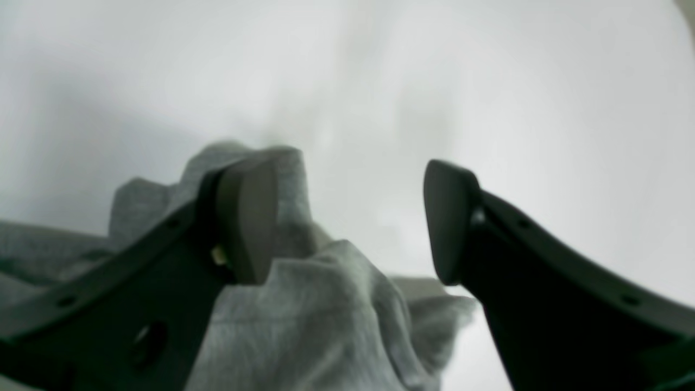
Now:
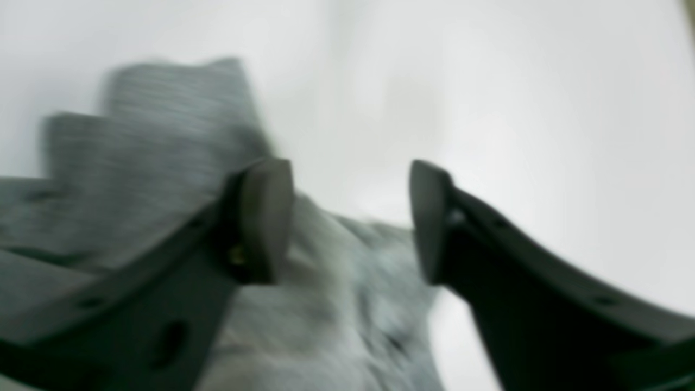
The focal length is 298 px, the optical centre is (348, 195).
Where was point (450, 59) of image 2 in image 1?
[474, 154]
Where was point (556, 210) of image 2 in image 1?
hidden
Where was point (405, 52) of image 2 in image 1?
[434, 146]
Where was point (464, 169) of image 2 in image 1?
hidden
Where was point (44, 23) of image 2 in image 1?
[121, 97]
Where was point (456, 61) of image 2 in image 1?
[479, 157]
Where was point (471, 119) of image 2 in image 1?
hidden
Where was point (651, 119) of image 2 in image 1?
[660, 222]
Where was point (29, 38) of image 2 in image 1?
[105, 109]
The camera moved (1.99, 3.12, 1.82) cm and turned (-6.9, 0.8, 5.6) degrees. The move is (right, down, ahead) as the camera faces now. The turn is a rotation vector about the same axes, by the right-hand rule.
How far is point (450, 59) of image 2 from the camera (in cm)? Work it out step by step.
In image 1: (474, 154)
Lens distortion: small
With the camera's turn undone = (474, 154) rotated by (6.9, -0.8, -5.6) degrees = (466, 105)
Shift in y = 105 − 59 = 46 px
Pixels from centre = 105 − 195 = -90 px
Depth = (focal length × move down − pixels from centre × move ahead) ÷ shift = (298 × 3.12 − (-90) × 1.82) ÷ 46 = (929.76 − (-163.8)) ÷ 46 = 1093.56 ÷ 46 = 23.8 cm
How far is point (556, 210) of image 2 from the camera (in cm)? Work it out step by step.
In image 1: hidden, so can't triangulate
Depth by eye ≈ 24.7 cm
